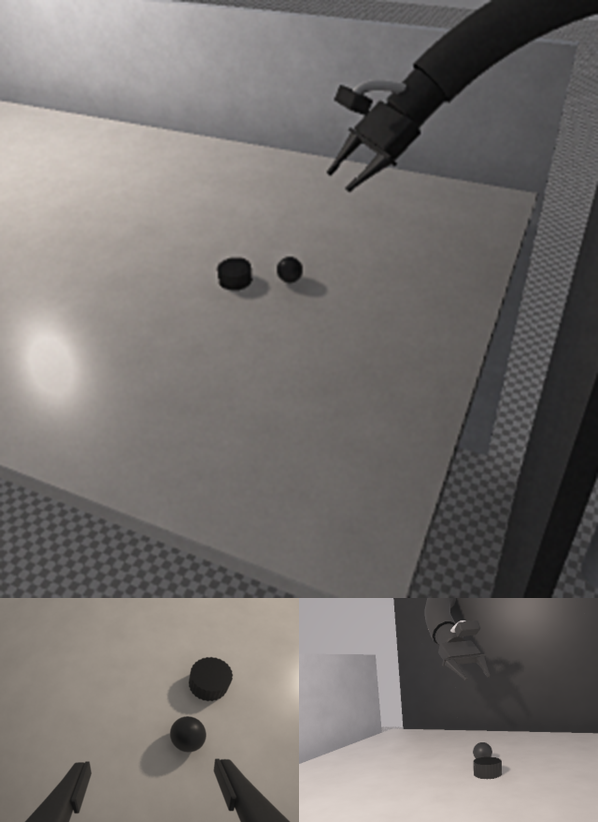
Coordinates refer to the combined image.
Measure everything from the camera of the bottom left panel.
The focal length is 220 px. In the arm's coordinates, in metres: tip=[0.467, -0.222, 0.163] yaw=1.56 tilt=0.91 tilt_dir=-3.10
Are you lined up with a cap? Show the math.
Cap: at (210, 678)
Spot straight below the gripper: (161, 795)
Gap right in the image ≈ 0.071 m
Gap up in the image ≈ 0.140 m
Image right, in the arm's axes = (cos(yaw), sin(yaw)) = (cos(1.56), sin(1.56)) = (0.011, 1.000)
Image up, in the arm's axes = (-sin(yaw), cos(yaw)) = (-1.000, 0.011)
Move = gap right × image right + gap up × image up = 0.071 × (0.011, 1.000) + 0.140 × (-1.000, 0.011) = (-0.139, 0.073) m
Target = tip + move = (0.467, -0.222) + (-0.139, 0.073) = (0.328, -0.149) m
Distance to move = √((-0.139)² + 0.073²) = 0.157 m
Lined up (within 0.02 m)? 0.157 ≥ 0.02, so no
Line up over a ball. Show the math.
Ball: at (188, 734)
Spot straight below the gripper: (161, 795)
Gap right in the image ≈ 0.033 m
Gap up in the image ≈ 0.060 m
Image right, in the arm's axes = (cos(yaw), sin(yaw)) = (cos(1.56), sin(1.56)) = (0.011, 1.000)
Image up, in the arm's axes = (-sin(yaw), cos(yaw)) = (-1.000, 0.011)
Move = gap right × image right + gap up × image up = 0.033 × (0.011, 1.000) + 0.060 × (-1.000, 0.011) = (-0.060, 0.034) m
Target = tip + move = (0.467, -0.222) + (-0.060, 0.034) = (0.407, -0.188) m
Distance to move = √((-0.060)² + 0.034²) = 0.069 m
Lined up already (within 0.02 m)? 0.069 ≥ 0.02, so no
